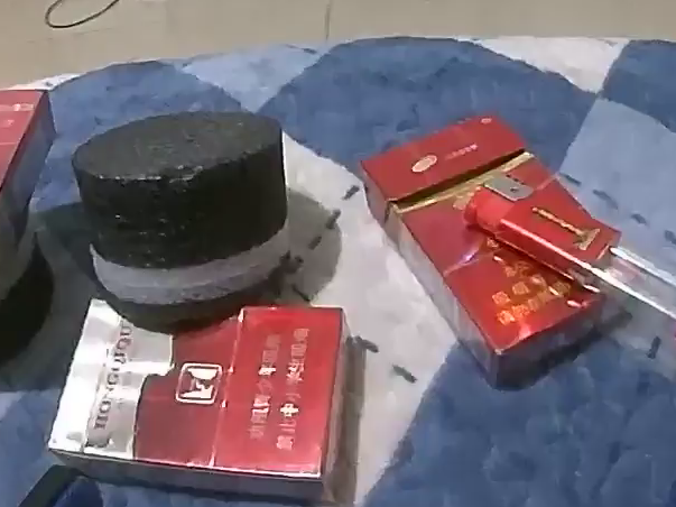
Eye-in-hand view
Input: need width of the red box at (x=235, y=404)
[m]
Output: 0.051
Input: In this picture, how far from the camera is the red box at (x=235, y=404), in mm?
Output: 204
